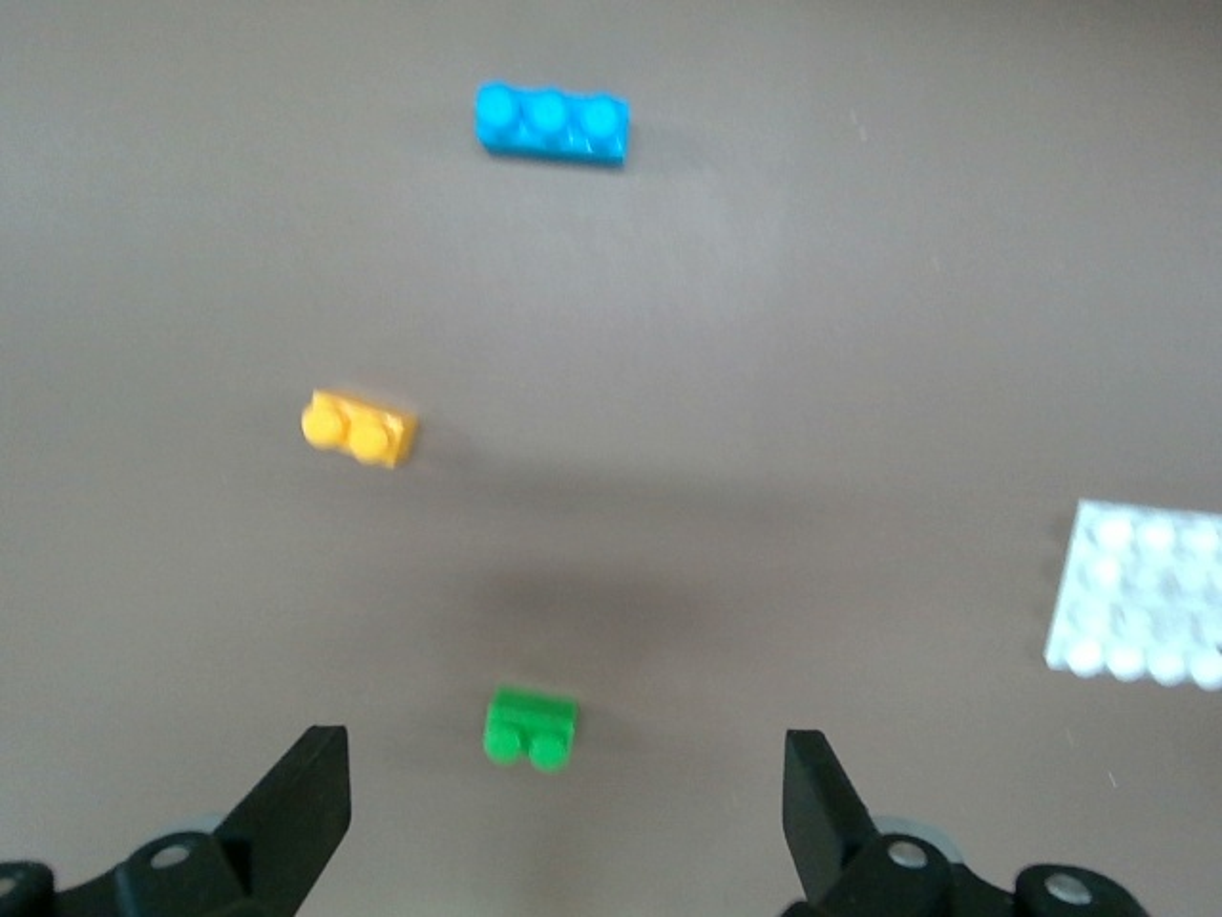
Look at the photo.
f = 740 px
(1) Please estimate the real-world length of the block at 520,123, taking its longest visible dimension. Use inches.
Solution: About 3.7 inches
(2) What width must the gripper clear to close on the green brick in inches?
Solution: About 2.5 inches
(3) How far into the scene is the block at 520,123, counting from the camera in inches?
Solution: About 18.1 inches
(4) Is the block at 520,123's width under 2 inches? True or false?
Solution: True
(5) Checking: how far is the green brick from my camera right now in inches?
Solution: About 21.1 inches
